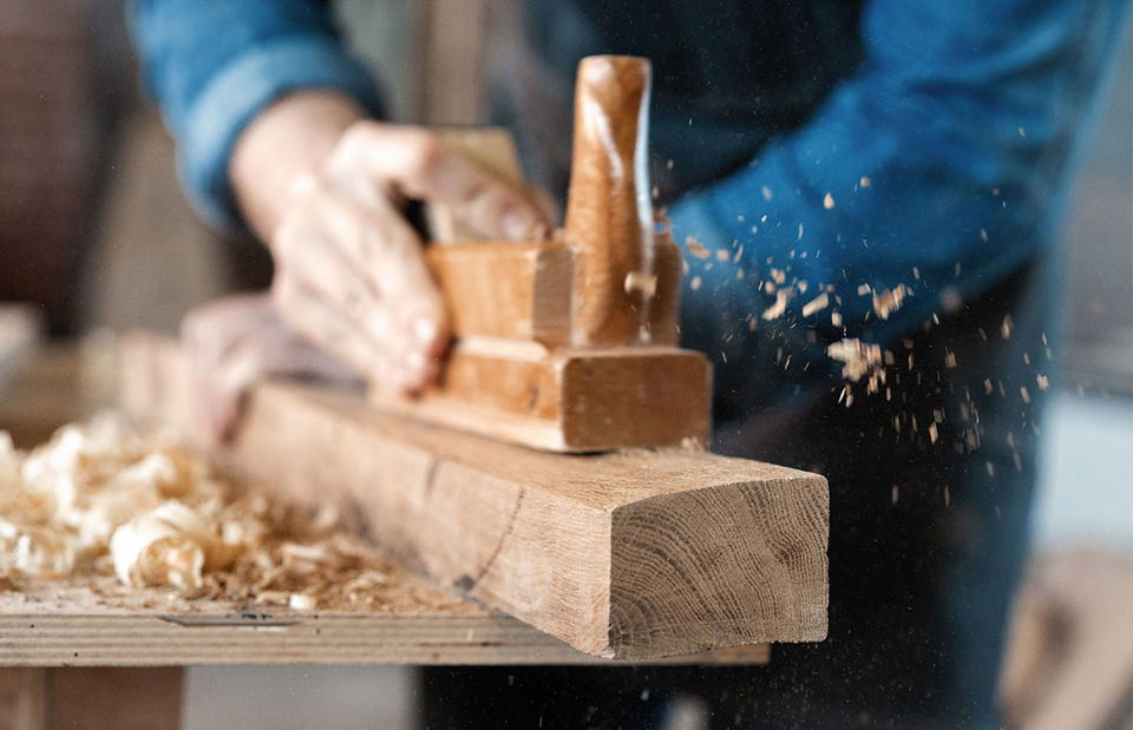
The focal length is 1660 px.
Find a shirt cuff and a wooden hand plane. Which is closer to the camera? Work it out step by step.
Shirt cuff: at (248, 102), depth: about 97.4 cm
Wooden hand plane: at (572, 300), depth: about 65.3 cm
Depths: 65.3 < 97.4
Answer: wooden hand plane
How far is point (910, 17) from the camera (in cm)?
59.5
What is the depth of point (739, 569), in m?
0.557
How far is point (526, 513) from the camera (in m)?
0.586
